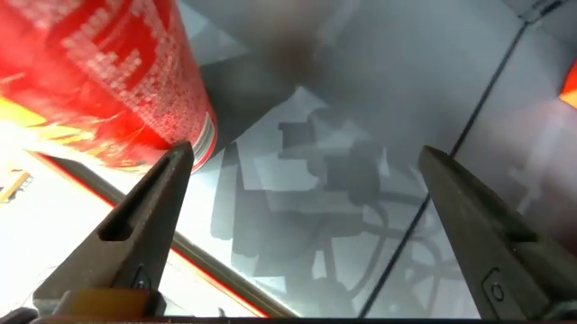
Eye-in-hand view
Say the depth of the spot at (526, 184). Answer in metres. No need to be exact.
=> Somewhere near 0.24 metres.
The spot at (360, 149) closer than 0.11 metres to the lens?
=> nope
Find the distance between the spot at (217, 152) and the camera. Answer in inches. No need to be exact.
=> I'd estimate 8 inches.
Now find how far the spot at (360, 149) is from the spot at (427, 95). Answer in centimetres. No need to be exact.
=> It comes to 8 centimetres.
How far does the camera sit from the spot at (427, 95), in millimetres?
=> That's 242 millimetres.
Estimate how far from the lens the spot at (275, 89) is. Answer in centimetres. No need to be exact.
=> I'd say 22 centimetres.
